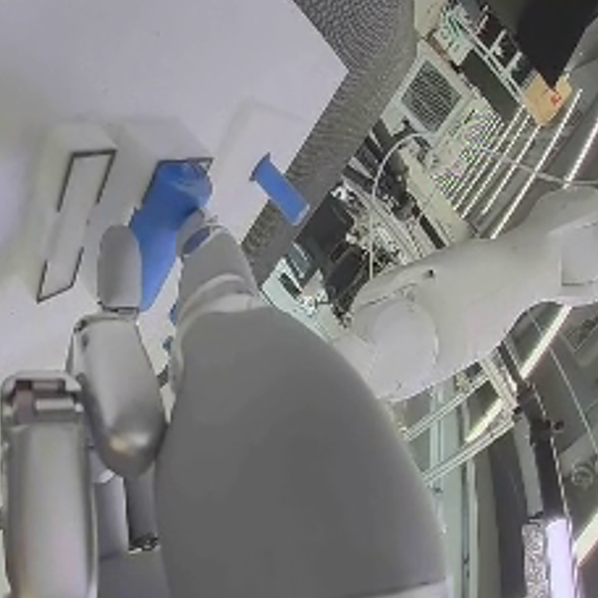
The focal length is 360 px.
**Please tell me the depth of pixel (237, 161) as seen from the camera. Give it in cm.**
21.7 cm

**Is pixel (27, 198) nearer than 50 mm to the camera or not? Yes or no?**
no

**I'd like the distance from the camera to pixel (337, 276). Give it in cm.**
180.8 cm

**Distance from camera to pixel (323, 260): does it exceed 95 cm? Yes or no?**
yes

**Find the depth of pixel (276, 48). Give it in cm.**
17.5 cm

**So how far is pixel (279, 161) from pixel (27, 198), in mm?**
224 mm

